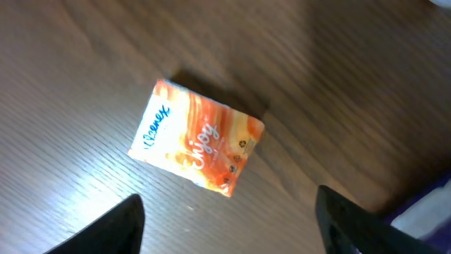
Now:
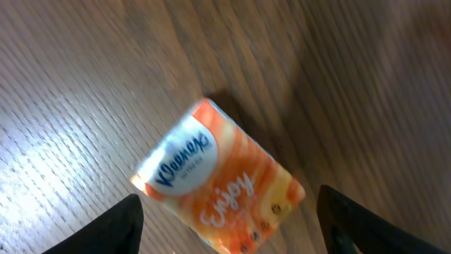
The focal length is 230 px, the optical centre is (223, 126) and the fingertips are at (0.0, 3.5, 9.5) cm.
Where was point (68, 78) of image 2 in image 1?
[69, 102]
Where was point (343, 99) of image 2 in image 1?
[282, 41]
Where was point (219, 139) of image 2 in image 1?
[177, 104]
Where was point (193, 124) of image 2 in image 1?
[156, 100]
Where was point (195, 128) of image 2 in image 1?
[158, 102]
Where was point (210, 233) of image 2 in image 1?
[196, 175]
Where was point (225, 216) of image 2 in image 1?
[203, 160]
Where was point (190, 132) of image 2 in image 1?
[156, 107]
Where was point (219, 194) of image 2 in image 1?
[193, 144]
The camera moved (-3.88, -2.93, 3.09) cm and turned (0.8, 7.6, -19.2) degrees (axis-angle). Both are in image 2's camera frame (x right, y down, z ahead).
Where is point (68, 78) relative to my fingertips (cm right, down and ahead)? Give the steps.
Same point in image 1: (69, 102)
Lens distortion: small
Without the rotation = (69, 102) rotated by (-0.8, -7.6, 19.2) degrees = (40, 43)
Shift in y = 43 − 78 = -35 px
Pixels from centre = 43 − 126 = -83 px
Depth = (focal length × move down − pixels from centre × move ahead) ÷ shift = (230 × (-2.93) − (-83) × 3.09) ÷ (-35) = (-673.9 − (-256.47)) ÷ (-35) = -417.43 ÷ (-35) = 11.9 cm
Right of the camera ≈ -8.2 cm
Down from the camera ≈ -2.5 cm
From the fingertips = (right, down, depth) − fingertips = (-8.2, -2.5, 11.9) − (0.0, 3.5, 9.5) = (-8.2, -6.0, 2.4) cm
Is that point where the fingertips would close? no
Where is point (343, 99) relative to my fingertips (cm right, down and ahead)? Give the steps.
Same point in image 1: (282, 41)
Lens distortion: small
Without the rotation = (282, 41) rotated by (-0.8, -7.6, 19.2) degrees = (274, 65)
Shift in x = 274 − 343 = -69 px
Pixels from centre = 274 − 223 = 51 px
Depth = (focal length × move right − pixels from centre × move ahead) ÷ shift = (230 × (-3.88) − 51 × 3.09) ÷ (-69) = (-892.4 − 157.59) ÷ (-69) = -1049.99 ÷ (-69) = 15.2 cm
Right of the camera = (x − centre x) × depth ÷ focal length = (343 − 223) × 15.2 ÷ 230 = 7.9 cm
Down from the camera = (y − centre y) × depth ÷ focal length = (99 − 126) × 15.2 ÷ 230 = -1.8 cm
From the fingertips = (right, down, depth) − fingertips = (7.9, -1.8, 15.2) − (0.0, 3.5, 9.5) = (7.9, -5.3, 5.7) cm
Is that point where the fingertips would close? no
